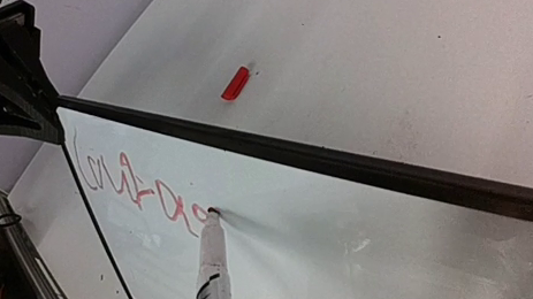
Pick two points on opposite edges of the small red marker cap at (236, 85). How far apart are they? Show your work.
Real size ≈ 4.4 cm
Opposite edges: (226, 101), (247, 69)
Size in the image = √((247 - 226)² + (101 - 69)²) = 38 px
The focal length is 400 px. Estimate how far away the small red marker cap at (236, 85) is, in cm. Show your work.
Depth = focal length × real size / size in the image = 400 × 4.4 / 38 = 46.3 cm
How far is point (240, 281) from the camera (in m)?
0.16
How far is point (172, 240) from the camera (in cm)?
18.4
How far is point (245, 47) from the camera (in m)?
0.47
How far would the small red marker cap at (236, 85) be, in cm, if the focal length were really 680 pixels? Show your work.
Depth = focal length × real size / size in the image = 680 × 4.4 / 38 = 78.7 cm
